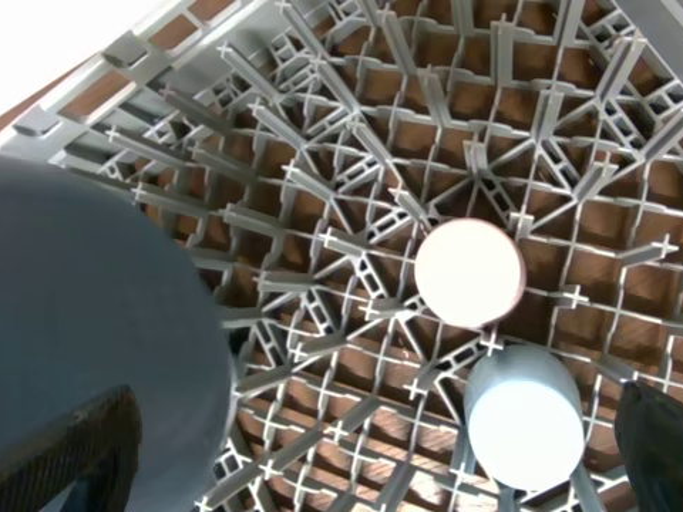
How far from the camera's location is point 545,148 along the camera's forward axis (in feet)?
1.07

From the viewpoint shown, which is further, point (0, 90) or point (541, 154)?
point (0, 90)

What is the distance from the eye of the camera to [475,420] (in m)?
0.24

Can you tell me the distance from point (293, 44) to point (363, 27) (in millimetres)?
62

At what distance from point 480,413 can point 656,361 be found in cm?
16.0

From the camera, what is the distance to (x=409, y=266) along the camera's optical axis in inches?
13.86

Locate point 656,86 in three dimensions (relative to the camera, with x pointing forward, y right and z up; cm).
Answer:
(30.9, 22.6, 12.2)

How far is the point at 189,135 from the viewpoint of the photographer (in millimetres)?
426

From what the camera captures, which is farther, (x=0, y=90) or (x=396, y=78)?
(x=0, y=90)

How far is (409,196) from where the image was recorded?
29.4cm

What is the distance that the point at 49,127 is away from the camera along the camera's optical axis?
39.0cm

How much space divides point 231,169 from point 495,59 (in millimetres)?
215

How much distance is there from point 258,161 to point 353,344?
17.8cm

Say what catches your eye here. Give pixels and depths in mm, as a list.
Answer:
- pink cup (470, 270): 247 mm
- blue cup (527, 421): 231 mm

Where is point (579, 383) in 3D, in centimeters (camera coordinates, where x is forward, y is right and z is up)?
(31.3, 16.9, -9.0)

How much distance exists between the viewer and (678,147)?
0.969ft

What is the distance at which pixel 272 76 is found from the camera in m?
0.41

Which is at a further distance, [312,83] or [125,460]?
[312,83]
